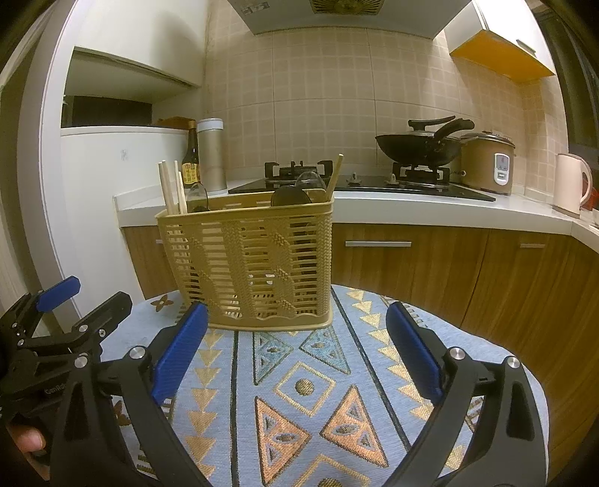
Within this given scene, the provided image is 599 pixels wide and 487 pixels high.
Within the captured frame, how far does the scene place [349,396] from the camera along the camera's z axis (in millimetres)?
168

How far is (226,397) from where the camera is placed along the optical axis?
17.0 cm

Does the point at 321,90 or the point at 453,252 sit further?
the point at 321,90

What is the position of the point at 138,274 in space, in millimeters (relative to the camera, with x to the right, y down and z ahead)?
(-510, 97, 598)

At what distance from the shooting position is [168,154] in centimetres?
73.3

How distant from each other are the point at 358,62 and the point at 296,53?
0.286 metres

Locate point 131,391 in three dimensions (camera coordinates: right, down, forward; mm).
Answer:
(-49, 43, 44)

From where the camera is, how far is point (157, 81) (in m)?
0.646

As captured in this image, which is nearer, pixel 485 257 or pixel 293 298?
pixel 293 298

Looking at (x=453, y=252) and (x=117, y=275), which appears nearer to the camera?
(x=453, y=252)

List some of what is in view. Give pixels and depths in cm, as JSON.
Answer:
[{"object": "white counter", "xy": [449, 215], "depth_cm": 40.6}, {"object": "pale blue cloth", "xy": [299, 393], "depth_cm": 17.5}, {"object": "gas stove", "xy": [358, 185], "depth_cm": 52.7}]

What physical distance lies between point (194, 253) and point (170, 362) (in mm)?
172

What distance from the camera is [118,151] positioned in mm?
489

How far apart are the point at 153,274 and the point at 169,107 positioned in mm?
893

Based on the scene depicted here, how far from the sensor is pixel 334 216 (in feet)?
1.454

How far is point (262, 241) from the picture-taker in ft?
0.694

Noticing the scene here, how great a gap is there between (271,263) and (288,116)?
35.55 inches

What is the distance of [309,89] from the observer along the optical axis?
0.854 meters
